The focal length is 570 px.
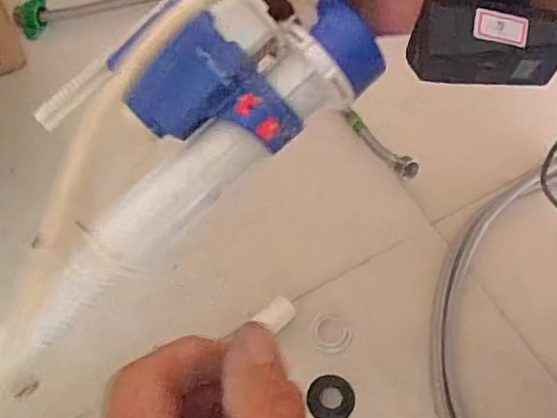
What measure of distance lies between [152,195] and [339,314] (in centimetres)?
27.5

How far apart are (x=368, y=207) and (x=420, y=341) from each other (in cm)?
15.1

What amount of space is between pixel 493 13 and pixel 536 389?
14.92 inches

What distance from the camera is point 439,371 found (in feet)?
1.664

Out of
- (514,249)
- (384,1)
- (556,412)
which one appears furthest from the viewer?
(514,249)

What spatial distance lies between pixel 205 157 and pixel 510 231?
383mm

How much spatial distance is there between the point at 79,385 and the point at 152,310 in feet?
0.300

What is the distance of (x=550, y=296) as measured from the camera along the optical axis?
54.1 cm

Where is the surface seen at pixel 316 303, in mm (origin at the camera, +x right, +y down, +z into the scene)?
(37, 90, 528)

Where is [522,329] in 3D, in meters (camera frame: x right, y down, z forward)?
(0.236, 0.117, 0.527)

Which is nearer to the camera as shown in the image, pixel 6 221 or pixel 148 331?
pixel 148 331

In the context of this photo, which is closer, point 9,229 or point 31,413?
point 31,413

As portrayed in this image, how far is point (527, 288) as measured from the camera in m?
0.545

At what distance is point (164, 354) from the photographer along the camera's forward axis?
190mm

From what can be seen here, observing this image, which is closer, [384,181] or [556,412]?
[556,412]

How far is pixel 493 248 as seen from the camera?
56.4cm

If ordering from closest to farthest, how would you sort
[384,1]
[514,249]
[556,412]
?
[384,1] → [556,412] → [514,249]

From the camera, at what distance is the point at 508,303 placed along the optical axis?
0.540 m

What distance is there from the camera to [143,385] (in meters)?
0.179

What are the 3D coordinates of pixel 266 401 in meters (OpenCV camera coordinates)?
(-0.003, 0.059, 0.170)

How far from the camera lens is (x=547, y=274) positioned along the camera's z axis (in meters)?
0.550

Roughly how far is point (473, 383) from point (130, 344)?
0.321 metres

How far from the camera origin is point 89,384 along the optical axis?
1.667 ft
